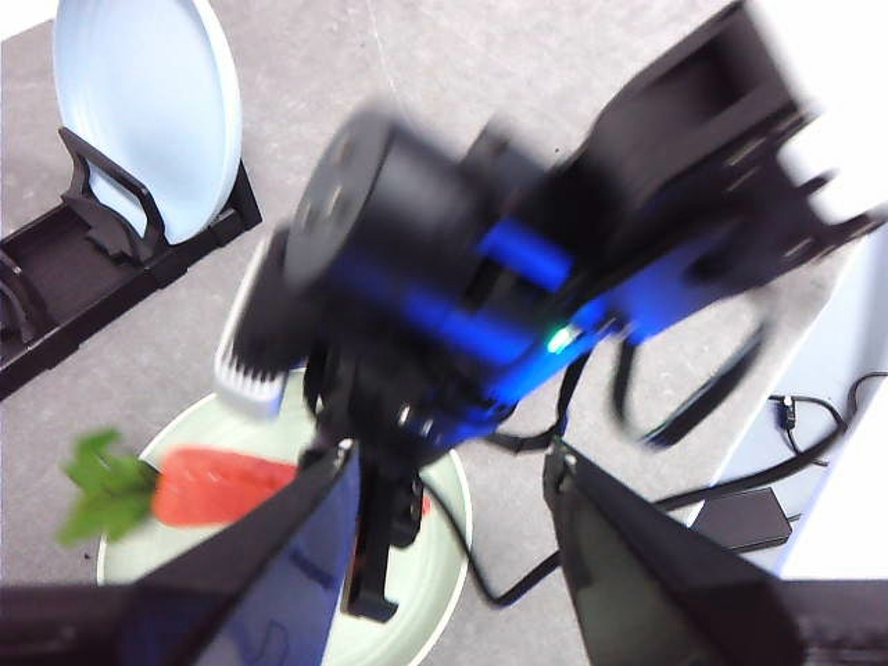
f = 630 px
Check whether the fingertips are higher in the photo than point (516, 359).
no

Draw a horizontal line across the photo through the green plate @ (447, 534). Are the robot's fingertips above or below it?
above

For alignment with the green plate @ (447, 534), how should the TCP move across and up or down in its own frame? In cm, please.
left by 0.4 cm and down by 16.4 cm

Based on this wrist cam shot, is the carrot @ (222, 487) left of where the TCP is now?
yes

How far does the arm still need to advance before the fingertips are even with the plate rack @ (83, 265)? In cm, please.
~34.9 cm

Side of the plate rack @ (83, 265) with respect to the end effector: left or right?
left

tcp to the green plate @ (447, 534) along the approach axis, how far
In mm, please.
~185 mm

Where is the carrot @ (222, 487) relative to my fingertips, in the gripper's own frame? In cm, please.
left by 13.2 cm, down by 13.7 cm and forward by 19.3 cm

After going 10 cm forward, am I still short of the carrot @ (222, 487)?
yes

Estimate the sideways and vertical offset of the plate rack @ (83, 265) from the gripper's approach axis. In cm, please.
left by 27.8 cm and down by 4.7 cm

